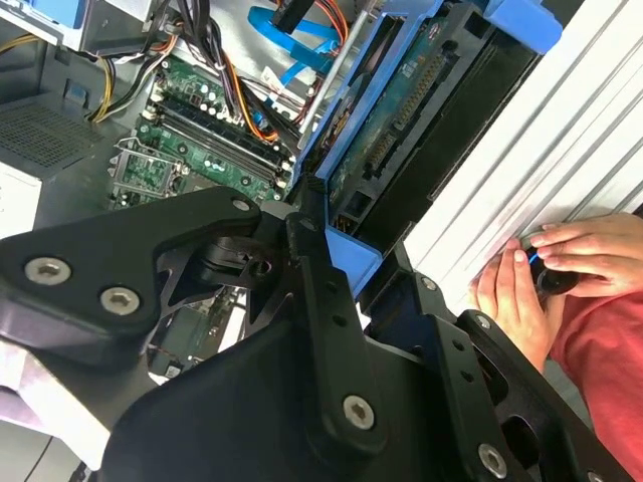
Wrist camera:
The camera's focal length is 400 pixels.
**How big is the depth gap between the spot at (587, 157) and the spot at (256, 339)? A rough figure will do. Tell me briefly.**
About 36cm.

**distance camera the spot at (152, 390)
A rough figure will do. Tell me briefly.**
Roughly 6cm.

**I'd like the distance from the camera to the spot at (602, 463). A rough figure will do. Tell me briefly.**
About 8cm.

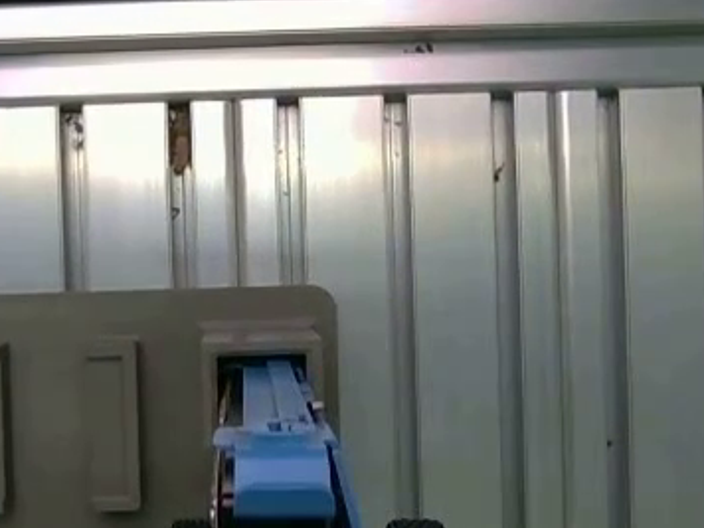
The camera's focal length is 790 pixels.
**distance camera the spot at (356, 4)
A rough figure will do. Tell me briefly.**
Roughly 29cm.

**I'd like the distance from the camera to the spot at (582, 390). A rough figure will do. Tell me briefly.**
About 31cm.

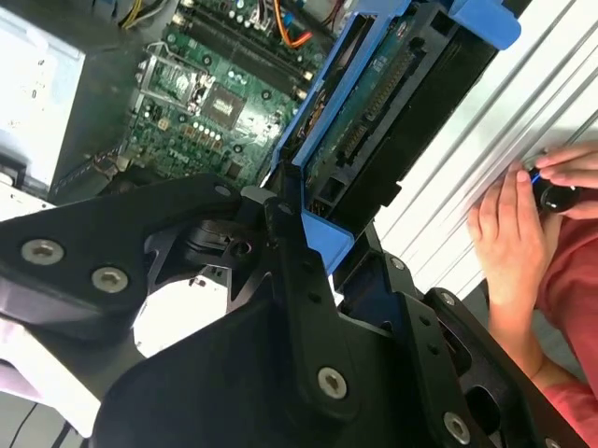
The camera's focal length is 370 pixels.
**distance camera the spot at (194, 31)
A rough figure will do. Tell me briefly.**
Roughly 39cm.

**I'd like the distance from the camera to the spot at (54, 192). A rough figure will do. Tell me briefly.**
About 35cm.

